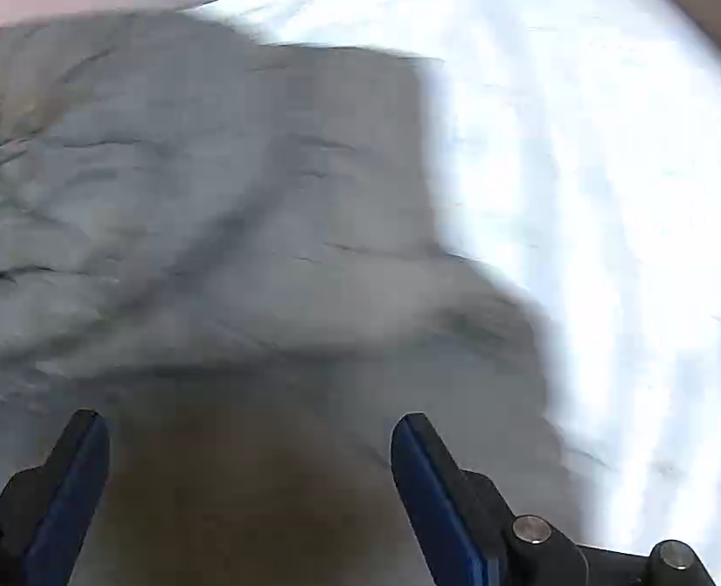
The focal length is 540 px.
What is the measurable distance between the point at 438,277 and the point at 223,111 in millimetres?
131

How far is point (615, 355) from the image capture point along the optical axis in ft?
0.907

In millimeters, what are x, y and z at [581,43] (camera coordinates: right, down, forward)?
(203, -210, 405)

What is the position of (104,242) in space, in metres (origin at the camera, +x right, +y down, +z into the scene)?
(-0.115, -0.023, 0.223)

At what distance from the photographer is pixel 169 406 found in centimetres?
25.0

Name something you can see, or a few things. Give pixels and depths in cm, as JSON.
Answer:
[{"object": "jacket", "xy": [170, 245], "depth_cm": 22.1}]

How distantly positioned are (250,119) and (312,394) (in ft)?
0.441

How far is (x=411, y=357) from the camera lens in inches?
9.98

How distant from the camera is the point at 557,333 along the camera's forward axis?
290 mm

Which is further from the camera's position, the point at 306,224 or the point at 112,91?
the point at 112,91

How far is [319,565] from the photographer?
0.204 meters

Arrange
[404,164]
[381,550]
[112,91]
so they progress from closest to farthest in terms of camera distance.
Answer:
[381,550] → [404,164] → [112,91]

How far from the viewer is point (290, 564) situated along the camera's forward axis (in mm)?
206

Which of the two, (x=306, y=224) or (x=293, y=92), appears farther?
(x=293, y=92)

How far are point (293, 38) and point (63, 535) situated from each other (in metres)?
0.449

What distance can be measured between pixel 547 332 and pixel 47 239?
0.268m

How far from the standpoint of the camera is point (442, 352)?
0.253 metres

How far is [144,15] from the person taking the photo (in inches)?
12.19
